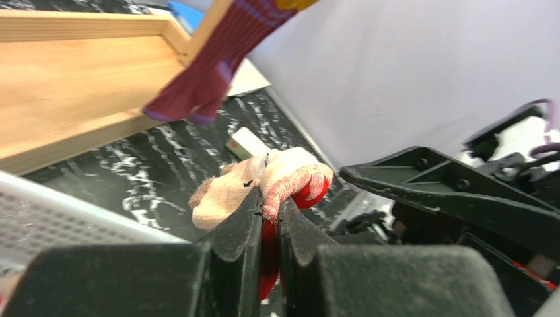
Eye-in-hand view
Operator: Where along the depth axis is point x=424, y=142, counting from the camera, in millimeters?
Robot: Approximately 725mm.
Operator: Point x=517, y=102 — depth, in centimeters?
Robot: Approximately 59.8cm.
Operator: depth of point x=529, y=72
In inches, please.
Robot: Approximately 22.7in.
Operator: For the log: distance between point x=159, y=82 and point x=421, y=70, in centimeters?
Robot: Approximately 60.4cm.
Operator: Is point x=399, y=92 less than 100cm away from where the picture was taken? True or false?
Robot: True.
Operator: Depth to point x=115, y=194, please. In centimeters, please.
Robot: Approximately 41.8cm.
